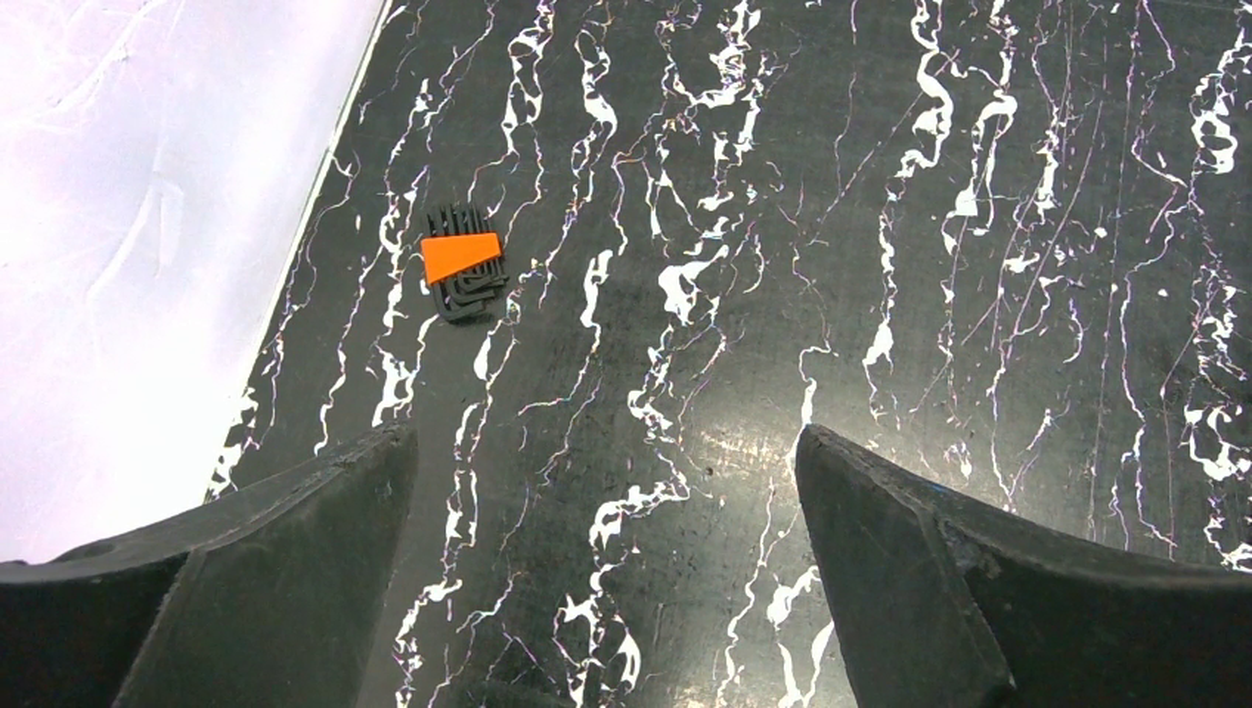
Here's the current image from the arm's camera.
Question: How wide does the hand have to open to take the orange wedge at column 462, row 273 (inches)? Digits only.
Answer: 2.0

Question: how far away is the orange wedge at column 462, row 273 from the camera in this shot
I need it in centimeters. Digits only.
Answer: 40.5

